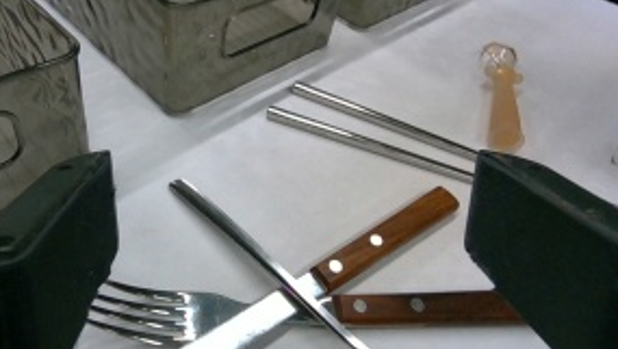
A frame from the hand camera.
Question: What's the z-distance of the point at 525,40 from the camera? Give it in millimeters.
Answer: The point at 525,40 lies at roughly 430mm from the camera.

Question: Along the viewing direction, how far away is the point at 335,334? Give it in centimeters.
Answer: The point at 335,334 appears at a camera distance of 21.3cm.

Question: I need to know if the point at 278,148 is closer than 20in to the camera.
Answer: Yes.

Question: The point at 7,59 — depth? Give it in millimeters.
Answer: The estimated depth of the point at 7,59 from the camera is 273mm.

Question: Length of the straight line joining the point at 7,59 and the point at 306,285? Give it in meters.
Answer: As the crow flies, the point at 7,59 to the point at 306,285 is 0.231m.

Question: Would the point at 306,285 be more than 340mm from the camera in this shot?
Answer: No.

